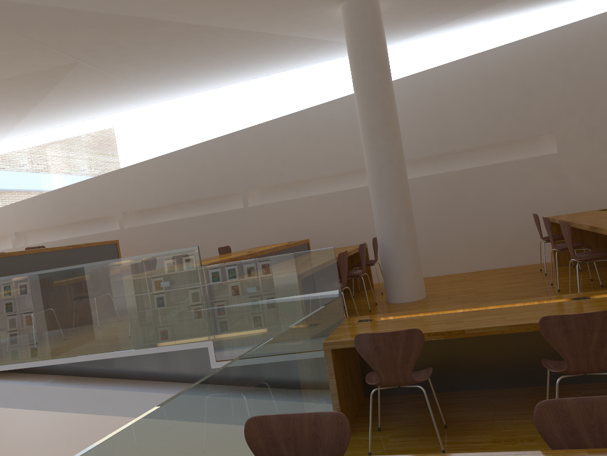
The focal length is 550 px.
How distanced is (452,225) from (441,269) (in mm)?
620

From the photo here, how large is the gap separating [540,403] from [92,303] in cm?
384

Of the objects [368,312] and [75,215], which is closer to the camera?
[368,312]

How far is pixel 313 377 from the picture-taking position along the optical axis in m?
3.39

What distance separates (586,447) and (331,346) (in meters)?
1.89

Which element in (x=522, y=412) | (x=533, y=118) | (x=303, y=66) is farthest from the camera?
(x=303, y=66)

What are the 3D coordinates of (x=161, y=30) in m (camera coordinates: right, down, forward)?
(-1.61, -2.22, 6.19)

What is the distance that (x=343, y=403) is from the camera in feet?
11.5

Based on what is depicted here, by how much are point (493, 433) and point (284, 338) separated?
4.31 feet

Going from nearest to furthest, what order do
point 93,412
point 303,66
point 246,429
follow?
1. point 246,429
2. point 93,412
3. point 303,66

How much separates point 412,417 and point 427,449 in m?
0.50

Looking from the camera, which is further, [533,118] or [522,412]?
[533,118]

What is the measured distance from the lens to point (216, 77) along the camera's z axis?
25.9ft

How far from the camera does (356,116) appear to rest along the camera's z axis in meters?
7.75

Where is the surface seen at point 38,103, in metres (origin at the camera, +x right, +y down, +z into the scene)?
(-3.82, -1.80, 7.90)

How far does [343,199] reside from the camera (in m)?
7.86

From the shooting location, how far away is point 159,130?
8.76 m

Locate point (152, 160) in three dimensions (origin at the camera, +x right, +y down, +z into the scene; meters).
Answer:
(-2.40, -1.07, 8.69)

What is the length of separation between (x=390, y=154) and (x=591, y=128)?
2.98 metres

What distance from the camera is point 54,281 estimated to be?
15.3 ft

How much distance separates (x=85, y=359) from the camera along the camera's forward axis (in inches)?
182

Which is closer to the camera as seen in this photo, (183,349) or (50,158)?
(183,349)

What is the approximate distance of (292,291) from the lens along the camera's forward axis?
4.24 meters
